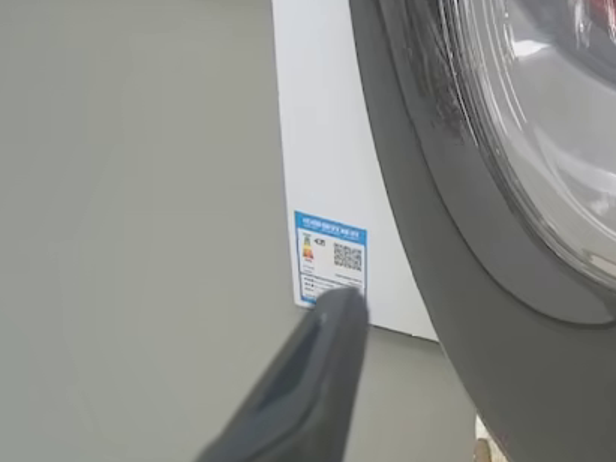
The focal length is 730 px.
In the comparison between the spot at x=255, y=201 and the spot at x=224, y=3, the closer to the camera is the spot at x=255, y=201.
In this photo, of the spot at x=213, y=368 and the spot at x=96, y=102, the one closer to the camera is the spot at x=213, y=368.
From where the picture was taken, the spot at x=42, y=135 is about 36.6 inches away.
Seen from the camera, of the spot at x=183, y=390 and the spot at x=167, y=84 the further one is the spot at x=167, y=84.
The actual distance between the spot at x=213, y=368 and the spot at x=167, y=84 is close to 18.3 inches.
